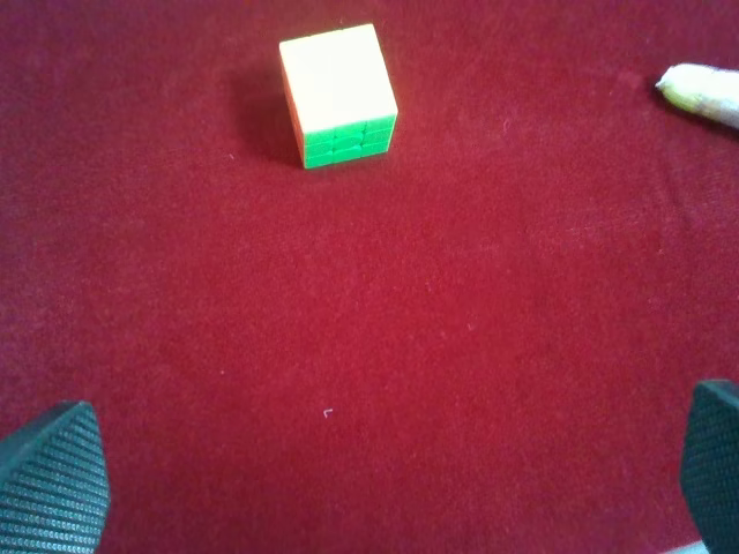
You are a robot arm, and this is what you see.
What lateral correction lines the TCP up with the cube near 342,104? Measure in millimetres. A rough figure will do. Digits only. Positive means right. -17
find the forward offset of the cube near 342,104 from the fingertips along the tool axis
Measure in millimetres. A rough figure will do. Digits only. 304
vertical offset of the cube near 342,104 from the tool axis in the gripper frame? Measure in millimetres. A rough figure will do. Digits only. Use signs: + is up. +5
